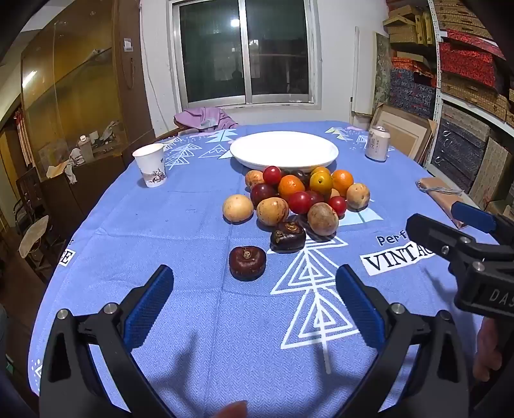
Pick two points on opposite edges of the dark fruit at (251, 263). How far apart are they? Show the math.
Real size ~ 4.1 cm
Endpoints: (228, 263), (265, 263)
Apparent size = 265 - 228 = 37 px
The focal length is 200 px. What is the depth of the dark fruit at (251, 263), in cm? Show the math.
Distance = focal length * real size / apparent size = 200 * 4.1 / 37 = 22.2 cm
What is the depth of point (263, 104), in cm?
140.5
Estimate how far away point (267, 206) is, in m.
0.26
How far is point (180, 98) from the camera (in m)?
1.37
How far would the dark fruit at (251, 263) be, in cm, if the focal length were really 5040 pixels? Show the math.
Distance = focal length * real size / apparent size = 5040 * 4.1 / 37 = 558.5 cm
